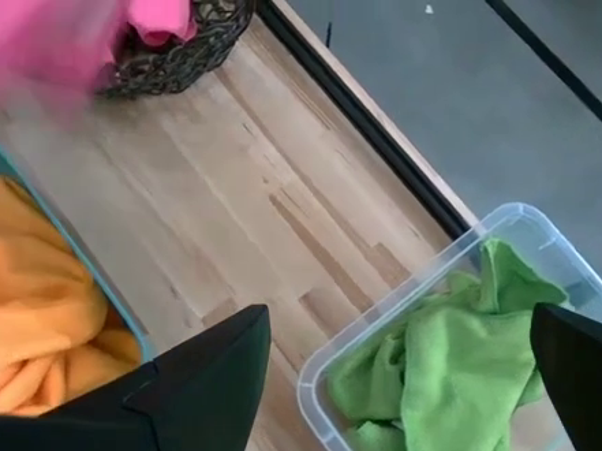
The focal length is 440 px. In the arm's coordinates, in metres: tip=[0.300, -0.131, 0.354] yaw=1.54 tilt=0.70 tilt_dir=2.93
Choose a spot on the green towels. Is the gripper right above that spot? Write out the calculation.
Green towels: at (451, 369)
Where the gripper would land: (331, 373)
Gap right in the image ≈ 0.111 m
Gap up in the image ≈ 0.007 m
Image right, in the arm's axes = (cos(yaw), sin(yaw)) = (cos(1.54), sin(1.54)) = (0.031, 1.000)
Image up, in the arm's axes = (-sin(yaw), cos(yaw)) = (-1.000, 0.031)
Move = gap right * image right + gap up * image up = 0.111 * (0.031, 1.000) + 0.007 * (-1.000, 0.031) = (-0.004, 0.111) m
Goal = tip + move = (0.300, -0.131) + (-0.004, 0.111) = (0.296, -0.020) m
Length of the move = sqrt((-0.004)^2 + 0.111^2) = 0.111 m
Lined up (within 0.02 m)? 0.111 >= 0.02, so no
